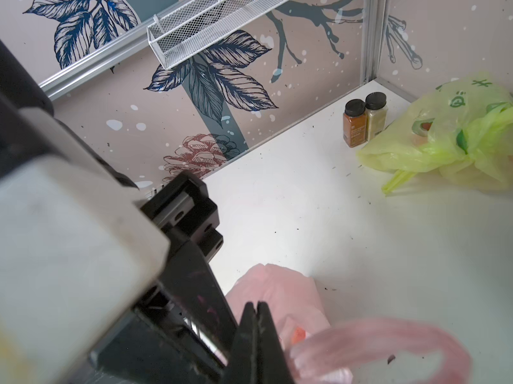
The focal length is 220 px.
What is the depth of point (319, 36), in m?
0.594
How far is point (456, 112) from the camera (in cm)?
30.4
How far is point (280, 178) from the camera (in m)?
0.595
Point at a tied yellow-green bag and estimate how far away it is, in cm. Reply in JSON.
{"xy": [463, 132], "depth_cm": 30.0}
